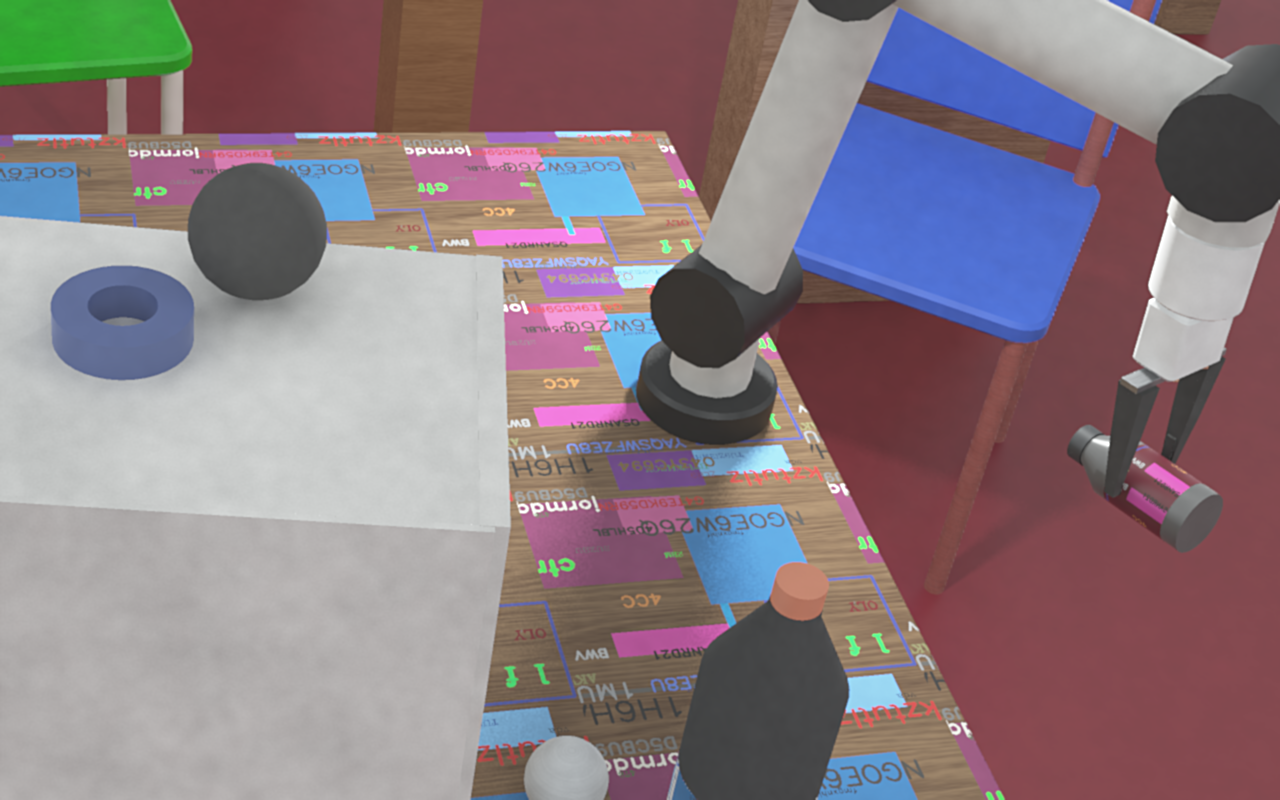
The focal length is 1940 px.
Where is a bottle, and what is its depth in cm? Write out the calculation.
Position in the image: (1152, 491)
Edge pixels: (1074, 436), (1210, 531)
Apparent span = √((1210 − 1074)² + (531 − 436)²) = 166 px
Physical span ≈ 12.6 cm
Depth = focal length × physical span ÷ apparent span = 1940 × 12.6 ÷ 166 = 147.3 cm
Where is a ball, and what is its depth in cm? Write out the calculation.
Position in the image: (257, 231)
Edge pixels: (188, 231), (326, 231)
Apparent span = 326 − 188 = 138 px
Physical span ≈ 6.5 cm
Depth = focal length × physical span ÷ apparent span = 1940 × 6.5 ÷ 138 = 91.4 cm
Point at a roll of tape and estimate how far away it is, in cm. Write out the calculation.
Position in the image: (122, 343)
Edge pixels: (51, 322), (193, 322)
Apparent span = 193 − 51 = 142 px
Physical span ≈ 6.3 cm
Depth = focal length × physical span ÷ apparent span = 1940 × 6.3 ÷ 142 = 86.1 cm
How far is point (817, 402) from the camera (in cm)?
295.5
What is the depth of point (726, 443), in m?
1.649
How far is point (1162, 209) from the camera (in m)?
3.580
